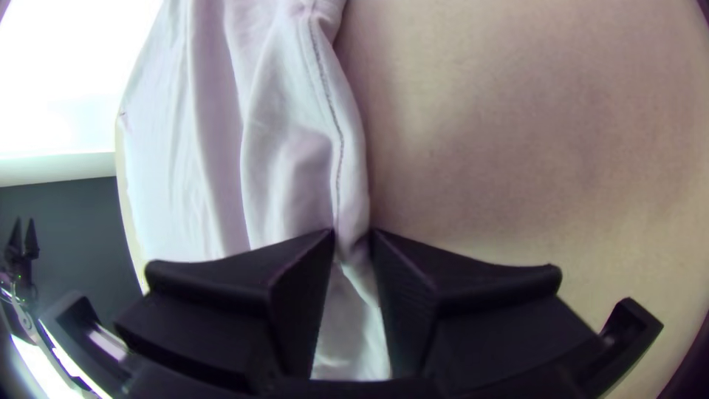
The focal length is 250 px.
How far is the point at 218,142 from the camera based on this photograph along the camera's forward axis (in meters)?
0.154

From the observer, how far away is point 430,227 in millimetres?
100

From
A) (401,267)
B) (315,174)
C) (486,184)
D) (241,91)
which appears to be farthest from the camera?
(241,91)

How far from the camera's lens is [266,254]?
67mm

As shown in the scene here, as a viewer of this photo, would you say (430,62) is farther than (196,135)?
No

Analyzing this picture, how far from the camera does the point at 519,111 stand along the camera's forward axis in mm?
79

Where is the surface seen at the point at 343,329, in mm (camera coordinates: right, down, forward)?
(-6, 89, 120)

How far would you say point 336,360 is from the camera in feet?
0.411

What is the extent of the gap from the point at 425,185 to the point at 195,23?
0.692ft

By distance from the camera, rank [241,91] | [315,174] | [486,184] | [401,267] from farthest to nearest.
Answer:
[241,91]
[315,174]
[486,184]
[401,267]

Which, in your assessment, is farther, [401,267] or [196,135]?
[196,135]

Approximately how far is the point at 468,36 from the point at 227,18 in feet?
0.540

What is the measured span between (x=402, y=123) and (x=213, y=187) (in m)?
0.130

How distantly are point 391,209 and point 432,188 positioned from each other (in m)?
0.020

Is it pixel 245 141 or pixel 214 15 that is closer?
pixel 245 141

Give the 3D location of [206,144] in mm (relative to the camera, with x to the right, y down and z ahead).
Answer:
(-102, -17, 154)

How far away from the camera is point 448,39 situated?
0.089 m

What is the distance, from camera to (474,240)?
0.299ft

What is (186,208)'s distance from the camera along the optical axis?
213mm

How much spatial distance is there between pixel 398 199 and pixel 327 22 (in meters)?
0.086

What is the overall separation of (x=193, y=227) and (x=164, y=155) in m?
0.102

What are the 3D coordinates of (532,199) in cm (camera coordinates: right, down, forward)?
(6.8, 1.2, 7.8)

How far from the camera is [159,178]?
0.255m
